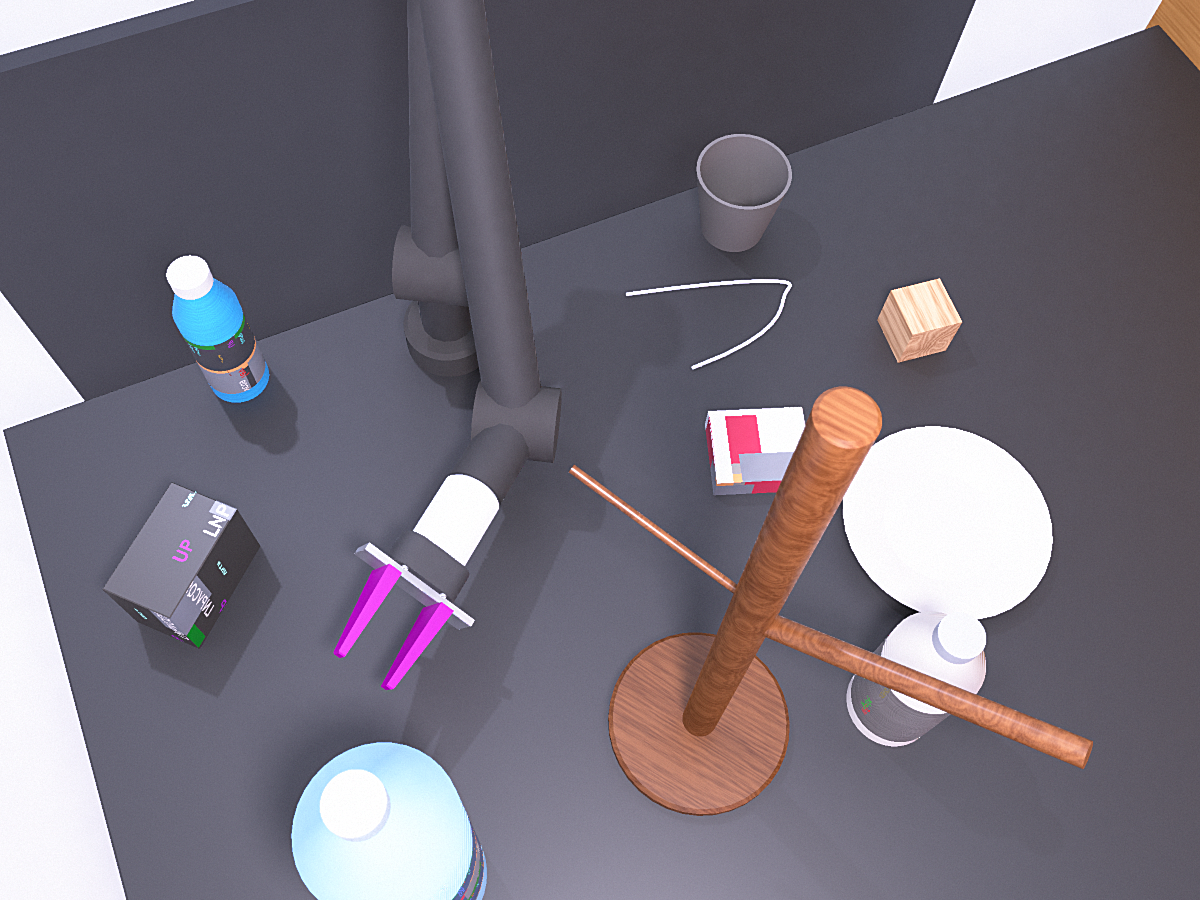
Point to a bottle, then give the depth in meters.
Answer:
[925,653], 0.731 meters

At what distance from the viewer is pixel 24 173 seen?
3.485 feet

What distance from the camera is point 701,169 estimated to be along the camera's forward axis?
1001 millimetres

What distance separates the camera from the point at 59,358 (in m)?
1.30

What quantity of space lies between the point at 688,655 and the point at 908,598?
179 millimetres

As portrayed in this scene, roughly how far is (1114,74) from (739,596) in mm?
865

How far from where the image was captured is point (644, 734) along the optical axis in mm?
835

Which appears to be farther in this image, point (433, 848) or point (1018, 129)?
point (1018, 129)

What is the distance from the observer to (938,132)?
44.02 inches

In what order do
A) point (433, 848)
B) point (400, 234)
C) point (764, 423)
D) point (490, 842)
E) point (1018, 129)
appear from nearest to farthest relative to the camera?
point (433, 848) < point (490, 842) < point (400, 234) < point (764, 423) < point (1018, 129)

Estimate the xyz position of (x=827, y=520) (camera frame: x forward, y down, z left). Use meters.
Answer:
(0.474, 0.029, -0.095)

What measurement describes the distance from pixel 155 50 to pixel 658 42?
54.5cm

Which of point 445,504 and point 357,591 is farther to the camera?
point 357,591

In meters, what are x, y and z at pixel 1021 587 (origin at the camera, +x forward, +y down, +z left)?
(0.893, 0.108, -0.330)

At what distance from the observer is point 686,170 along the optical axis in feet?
4.98

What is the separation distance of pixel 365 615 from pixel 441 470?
0.20 meters

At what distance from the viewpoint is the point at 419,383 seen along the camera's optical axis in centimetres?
97.4

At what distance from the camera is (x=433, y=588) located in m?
0.80
